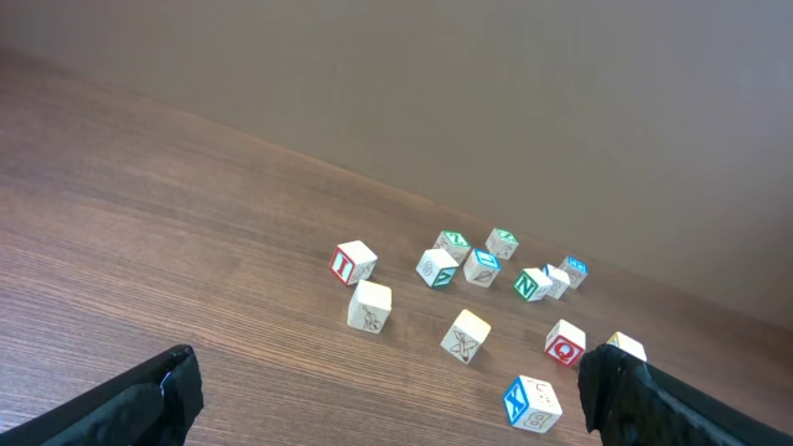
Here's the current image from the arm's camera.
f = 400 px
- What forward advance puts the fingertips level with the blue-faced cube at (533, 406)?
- 14.6 centimeters ahead.
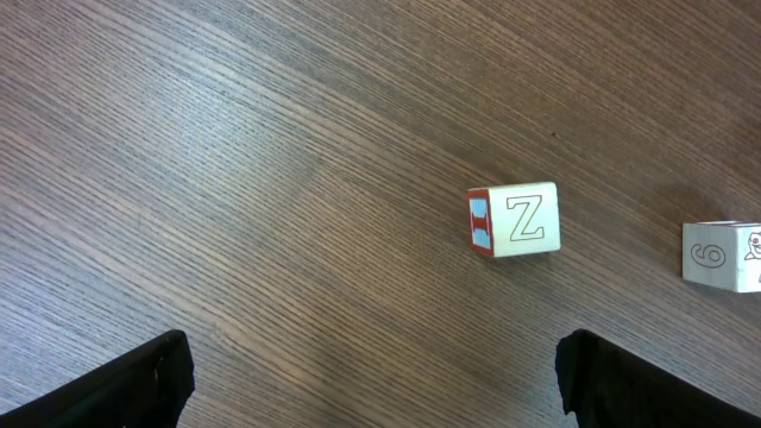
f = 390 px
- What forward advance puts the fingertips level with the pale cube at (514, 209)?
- 7.7 centimeters ahead.
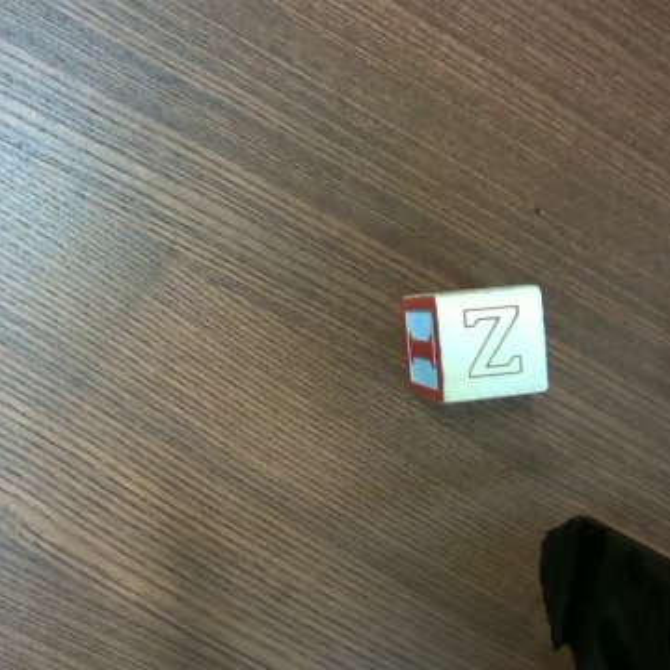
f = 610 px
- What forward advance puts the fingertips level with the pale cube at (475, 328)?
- 7.7 centimeters ahead.
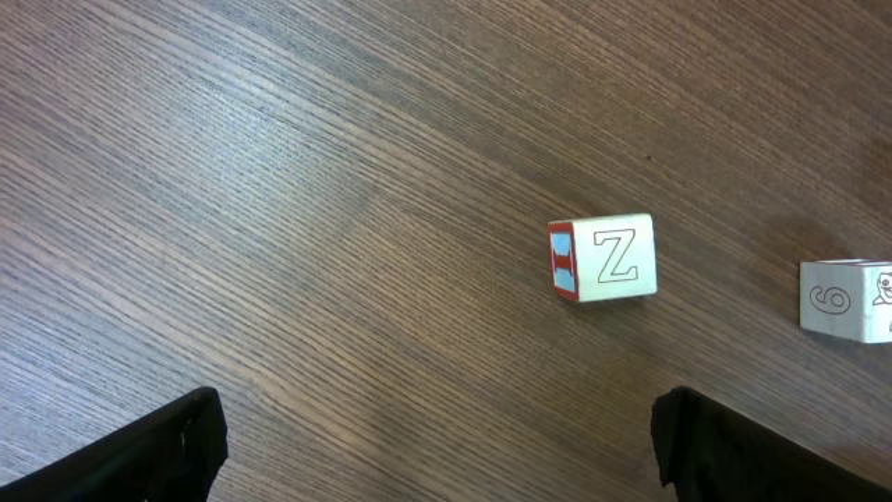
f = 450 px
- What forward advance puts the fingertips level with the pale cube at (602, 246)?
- 7.7 centimeters ahead.
